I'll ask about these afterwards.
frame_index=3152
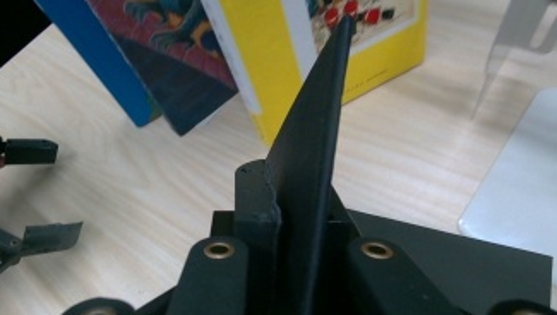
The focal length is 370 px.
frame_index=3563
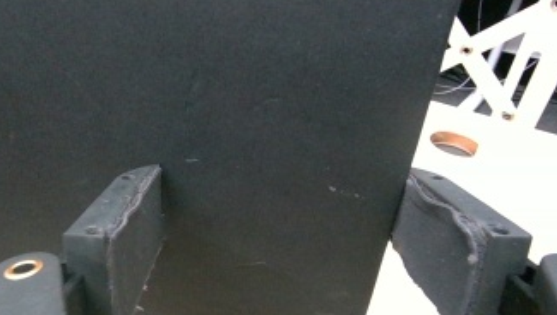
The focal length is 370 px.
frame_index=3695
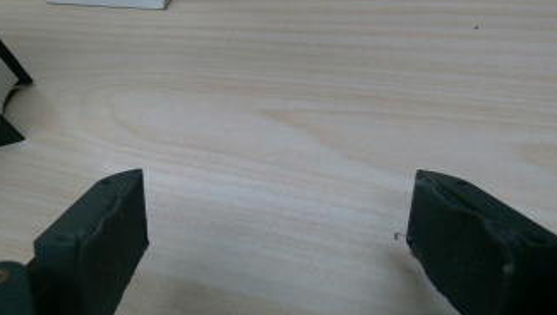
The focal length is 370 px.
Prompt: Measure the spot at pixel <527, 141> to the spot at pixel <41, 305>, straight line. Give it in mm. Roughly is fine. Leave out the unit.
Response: 148

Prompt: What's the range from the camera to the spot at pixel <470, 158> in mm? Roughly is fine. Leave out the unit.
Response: 131

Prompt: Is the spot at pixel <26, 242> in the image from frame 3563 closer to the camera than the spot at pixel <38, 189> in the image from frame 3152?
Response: Yes

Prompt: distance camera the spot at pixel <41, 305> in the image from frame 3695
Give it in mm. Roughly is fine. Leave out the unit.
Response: 55

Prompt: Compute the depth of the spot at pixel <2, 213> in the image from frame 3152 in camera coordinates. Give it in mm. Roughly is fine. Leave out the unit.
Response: 304

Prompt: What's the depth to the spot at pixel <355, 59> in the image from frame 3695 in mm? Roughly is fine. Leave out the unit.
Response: 164

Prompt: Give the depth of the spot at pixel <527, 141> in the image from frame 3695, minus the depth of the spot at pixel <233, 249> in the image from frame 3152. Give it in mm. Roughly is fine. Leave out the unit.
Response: 61

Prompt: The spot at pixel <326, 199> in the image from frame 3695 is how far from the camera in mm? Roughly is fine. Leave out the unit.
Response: 124

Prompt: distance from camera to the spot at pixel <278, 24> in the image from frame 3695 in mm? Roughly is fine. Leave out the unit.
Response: 181

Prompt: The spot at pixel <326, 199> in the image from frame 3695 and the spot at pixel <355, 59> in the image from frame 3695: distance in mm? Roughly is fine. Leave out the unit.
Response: 70

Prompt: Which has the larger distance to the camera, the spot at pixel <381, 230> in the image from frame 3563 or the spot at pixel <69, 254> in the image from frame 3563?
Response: spot at pixel <381, 230> in the image from frame 3563

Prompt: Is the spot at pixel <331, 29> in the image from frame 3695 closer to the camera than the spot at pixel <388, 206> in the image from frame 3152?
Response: Yes

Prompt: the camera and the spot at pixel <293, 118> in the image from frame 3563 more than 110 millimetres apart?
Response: No

